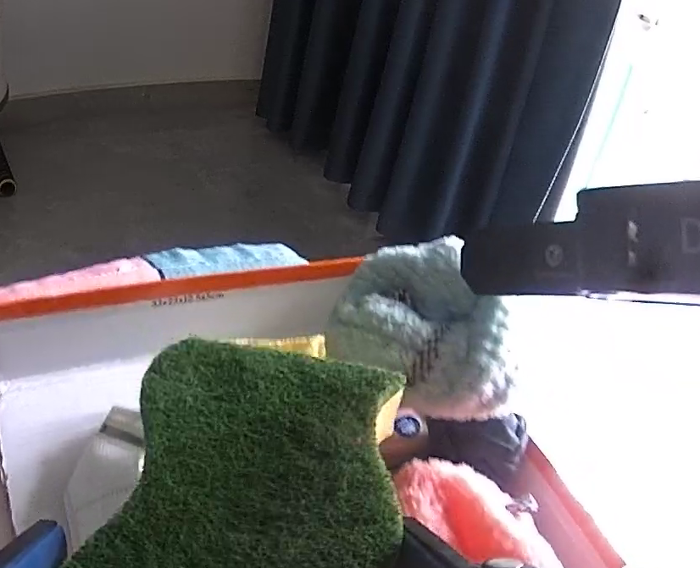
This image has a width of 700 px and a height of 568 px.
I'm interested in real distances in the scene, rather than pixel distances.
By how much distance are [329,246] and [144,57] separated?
2.559 ft

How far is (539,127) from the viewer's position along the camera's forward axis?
94.9cm

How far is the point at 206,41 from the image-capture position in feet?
5.211

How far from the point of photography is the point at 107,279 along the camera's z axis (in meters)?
0.366

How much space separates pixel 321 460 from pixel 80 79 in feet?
5.145

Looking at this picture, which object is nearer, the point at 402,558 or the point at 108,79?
the point at 402,558

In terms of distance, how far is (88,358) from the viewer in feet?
1.004

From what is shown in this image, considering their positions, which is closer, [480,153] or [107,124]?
[480,153]

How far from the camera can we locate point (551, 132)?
930 millimetres

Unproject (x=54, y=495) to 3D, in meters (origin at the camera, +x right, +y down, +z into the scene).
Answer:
(-0.128, 0.091, 0.244)

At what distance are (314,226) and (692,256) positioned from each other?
1.183 metres

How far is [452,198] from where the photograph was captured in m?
1.108

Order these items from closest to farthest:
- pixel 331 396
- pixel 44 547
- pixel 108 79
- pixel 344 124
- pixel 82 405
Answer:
pixel 44 547 < pixel 331 396 < pixel 82 405 < pixel 344 124 < pixel 108 79

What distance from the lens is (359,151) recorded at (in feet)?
4.439

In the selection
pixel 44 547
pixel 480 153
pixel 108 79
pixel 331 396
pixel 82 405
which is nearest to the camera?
pixel 44 547

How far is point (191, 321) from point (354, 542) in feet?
0.748

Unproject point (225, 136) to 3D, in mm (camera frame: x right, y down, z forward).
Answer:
(-299, -373, 1533)

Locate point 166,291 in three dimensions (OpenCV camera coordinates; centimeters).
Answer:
(-9.3, 0.3, 31.5)

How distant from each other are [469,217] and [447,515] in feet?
3.123

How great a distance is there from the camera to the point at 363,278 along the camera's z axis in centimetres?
24.7

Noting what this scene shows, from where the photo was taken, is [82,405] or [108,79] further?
[108,79]

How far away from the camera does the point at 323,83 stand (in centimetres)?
141.2

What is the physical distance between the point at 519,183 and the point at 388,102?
331 millimetres
